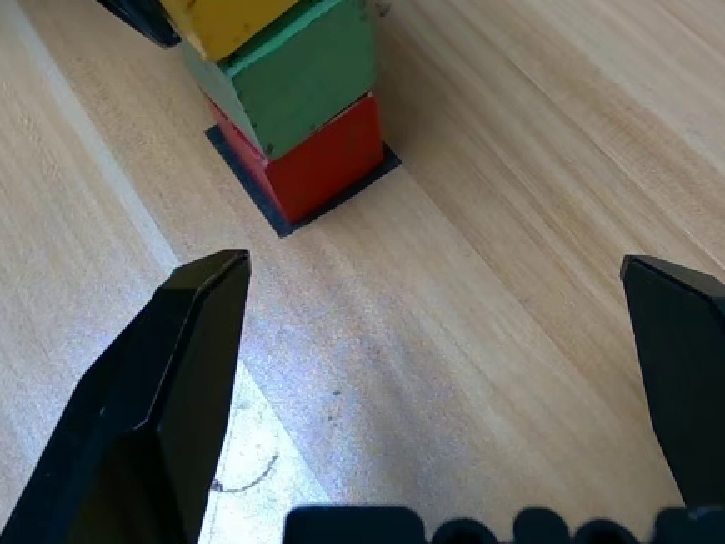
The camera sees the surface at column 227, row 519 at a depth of 0.188 meters.
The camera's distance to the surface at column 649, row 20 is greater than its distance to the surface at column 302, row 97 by 0.066 meters.
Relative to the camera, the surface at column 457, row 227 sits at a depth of 0.214 meters.
